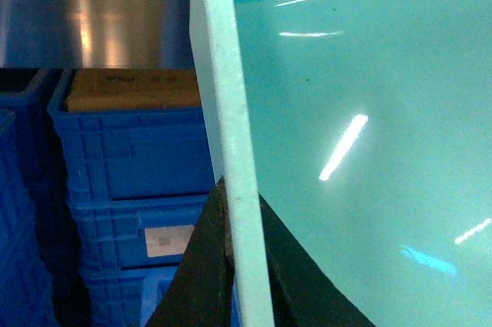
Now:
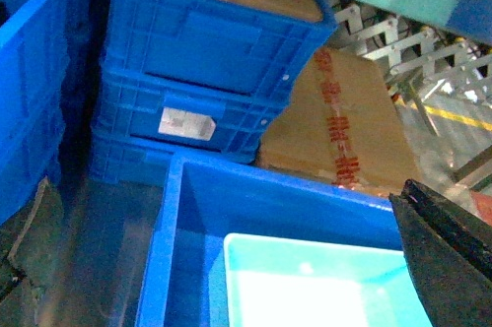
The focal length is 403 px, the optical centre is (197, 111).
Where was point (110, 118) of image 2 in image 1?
[95, 256]
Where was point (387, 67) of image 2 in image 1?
hidden
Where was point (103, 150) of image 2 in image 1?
[98, 293]
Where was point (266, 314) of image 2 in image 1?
out of view
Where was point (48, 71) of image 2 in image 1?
[9, 224]
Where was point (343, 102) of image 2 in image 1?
hidden
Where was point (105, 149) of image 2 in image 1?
[99, 292]
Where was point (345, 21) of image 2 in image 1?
hidden
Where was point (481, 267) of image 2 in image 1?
on the gripper
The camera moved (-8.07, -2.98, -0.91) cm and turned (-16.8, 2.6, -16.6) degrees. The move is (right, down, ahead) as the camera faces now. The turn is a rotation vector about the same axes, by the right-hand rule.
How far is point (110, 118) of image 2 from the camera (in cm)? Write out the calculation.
Match in image 1: (95, 256)
Lens distortion: small
Corrected for the turn = (95, 256) rotated by (16.8, -2.6, 16.6) degrees = (61, 99)
Shift in x = 61 − 110 = -49 px
Pixels from centre = 61 − 197 = -136 px
Depth = (focal length × move right − pixels from centre × move ahead) ÷ shift = (403 × (-8.07) − (-136) × (-0.91)) ÷ (-49) = (-3252.21 − 123.76) ÷ (-49) = -3375.97 ÷ (-49) = 68.9 cm
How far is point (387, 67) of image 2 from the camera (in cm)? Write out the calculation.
Match in image 1: hidden, so can't triangulate
Depth ≈ 113.2 cm
